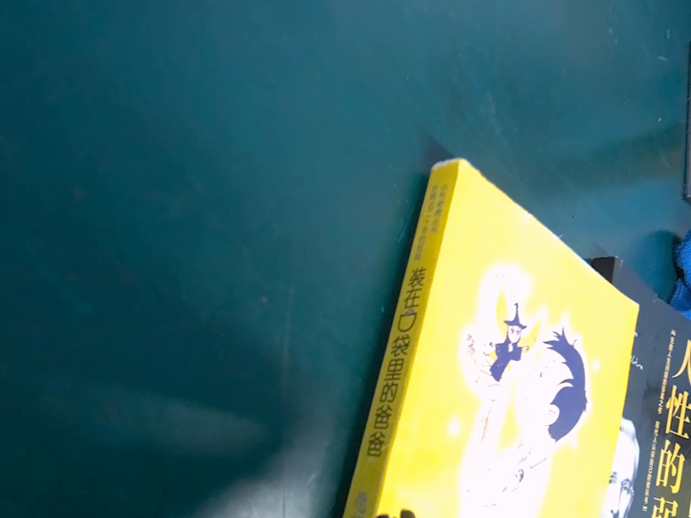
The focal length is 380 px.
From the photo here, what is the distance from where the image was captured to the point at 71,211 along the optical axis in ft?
0.28

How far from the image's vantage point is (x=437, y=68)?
0.14m

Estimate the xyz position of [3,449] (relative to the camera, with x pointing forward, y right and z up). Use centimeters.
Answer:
(7.8, -6.3, -3.4)

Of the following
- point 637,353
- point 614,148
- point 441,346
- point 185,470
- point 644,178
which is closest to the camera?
point 185,470

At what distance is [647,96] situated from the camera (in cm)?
25.7

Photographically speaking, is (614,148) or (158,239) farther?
(614,148)

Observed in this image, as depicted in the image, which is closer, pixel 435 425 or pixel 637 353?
pixel 435 425

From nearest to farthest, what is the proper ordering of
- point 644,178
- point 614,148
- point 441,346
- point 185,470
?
point 185,470 < point 441,346 < point 614,148 < point 644,178

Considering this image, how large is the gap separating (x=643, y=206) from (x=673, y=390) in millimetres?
124

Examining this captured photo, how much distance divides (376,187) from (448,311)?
4.5cm

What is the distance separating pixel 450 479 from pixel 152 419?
0.09 m

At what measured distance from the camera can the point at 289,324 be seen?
0.11m

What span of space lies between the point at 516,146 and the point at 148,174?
0.487 ft

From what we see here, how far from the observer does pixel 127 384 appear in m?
0.09

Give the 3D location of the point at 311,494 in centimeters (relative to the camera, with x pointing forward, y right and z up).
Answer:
(10.9, -0.9, -6.5)

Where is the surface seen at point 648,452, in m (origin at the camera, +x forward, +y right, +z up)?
(0.202, 0.188, -0.112)

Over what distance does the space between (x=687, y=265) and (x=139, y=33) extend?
0.38 metres

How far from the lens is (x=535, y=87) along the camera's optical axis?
0.18 m

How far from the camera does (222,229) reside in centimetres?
10.0

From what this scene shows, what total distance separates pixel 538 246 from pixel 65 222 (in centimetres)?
14.2

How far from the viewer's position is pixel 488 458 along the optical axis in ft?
0.40

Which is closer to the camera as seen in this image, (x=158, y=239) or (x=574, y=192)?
(x=158, y=239)

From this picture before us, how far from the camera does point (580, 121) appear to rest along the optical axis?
201mm
